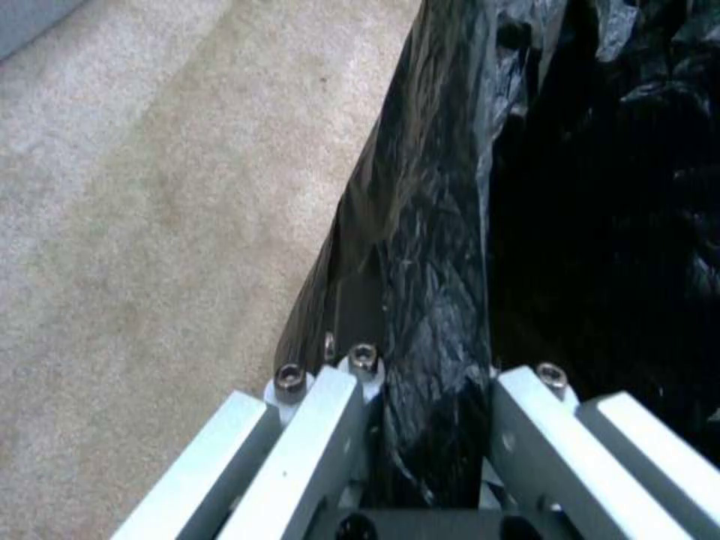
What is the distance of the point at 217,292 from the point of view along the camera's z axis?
1.337 feet

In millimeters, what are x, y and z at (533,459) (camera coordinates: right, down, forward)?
(34, 28, 71)

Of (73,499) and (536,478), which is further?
(73,499)

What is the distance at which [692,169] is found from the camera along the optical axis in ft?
0.567

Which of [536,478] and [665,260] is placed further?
[665,260]

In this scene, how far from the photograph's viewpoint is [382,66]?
2.265ft

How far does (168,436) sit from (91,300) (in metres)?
0.126

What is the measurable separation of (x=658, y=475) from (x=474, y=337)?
3.6 centimetres

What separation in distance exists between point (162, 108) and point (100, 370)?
10.07 inches

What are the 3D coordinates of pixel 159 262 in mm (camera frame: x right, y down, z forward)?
(-216, -5, 393)

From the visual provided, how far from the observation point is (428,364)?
0.084 meters

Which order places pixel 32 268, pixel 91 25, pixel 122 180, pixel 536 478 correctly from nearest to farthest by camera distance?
pixel 536 478 → pixel 32 268 → pixel 122 180 → pixel 91 25

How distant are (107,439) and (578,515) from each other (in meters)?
0.378

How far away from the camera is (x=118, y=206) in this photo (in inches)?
15.57

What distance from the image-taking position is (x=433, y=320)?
0.282ft

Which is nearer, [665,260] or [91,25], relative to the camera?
[665,260]

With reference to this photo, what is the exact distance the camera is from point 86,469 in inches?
12.15

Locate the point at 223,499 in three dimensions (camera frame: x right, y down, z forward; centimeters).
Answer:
(-2.4, 3.1, 6.4)

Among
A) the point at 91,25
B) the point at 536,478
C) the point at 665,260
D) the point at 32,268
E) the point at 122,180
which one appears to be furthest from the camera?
the point at 91,25

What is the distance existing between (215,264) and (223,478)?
0.382 meters

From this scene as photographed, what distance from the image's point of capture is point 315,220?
49.9cm

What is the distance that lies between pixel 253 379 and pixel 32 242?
0.765ft

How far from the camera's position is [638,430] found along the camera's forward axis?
69 millimetres
